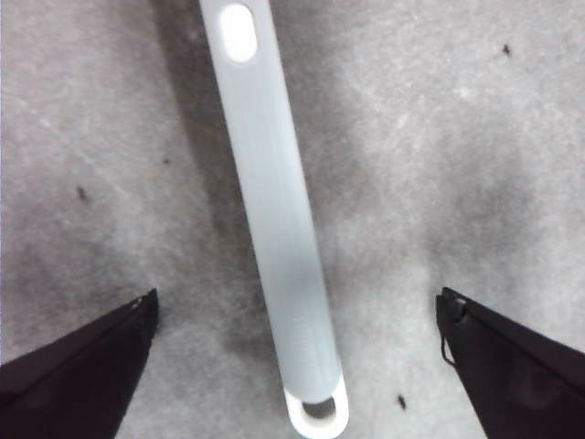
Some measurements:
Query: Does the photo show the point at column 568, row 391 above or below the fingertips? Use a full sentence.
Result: In the photo, the point at column 568, row 391 is below the fingertips.
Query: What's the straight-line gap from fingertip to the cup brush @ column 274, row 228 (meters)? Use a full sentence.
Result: The gap between the jaw tips and the cup brush @ column 274, row 228 is about 0.03 m.
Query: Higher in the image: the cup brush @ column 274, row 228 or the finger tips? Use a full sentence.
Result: The cup brush @ column 274, row 228 is higher in the image.
